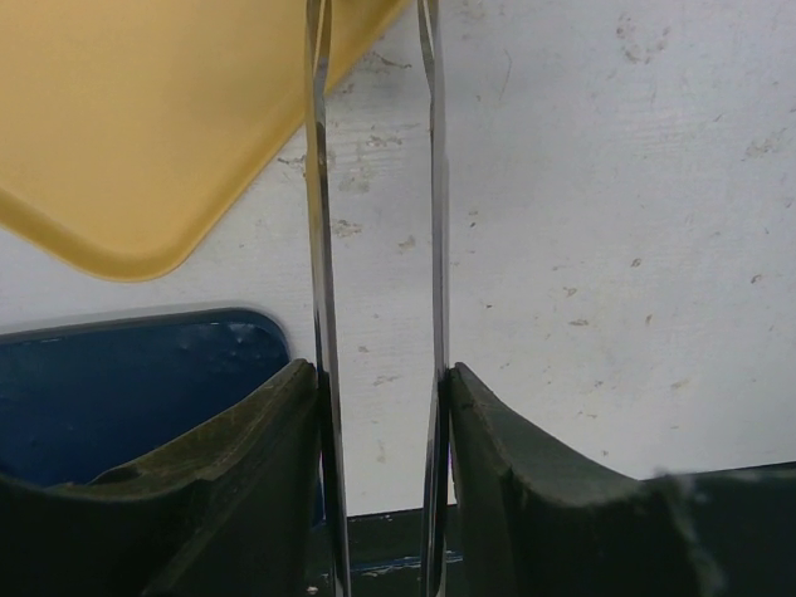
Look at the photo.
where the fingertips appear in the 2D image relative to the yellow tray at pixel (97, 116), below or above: below
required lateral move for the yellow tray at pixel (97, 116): left
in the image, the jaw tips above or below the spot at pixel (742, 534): above
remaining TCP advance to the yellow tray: 110 mm
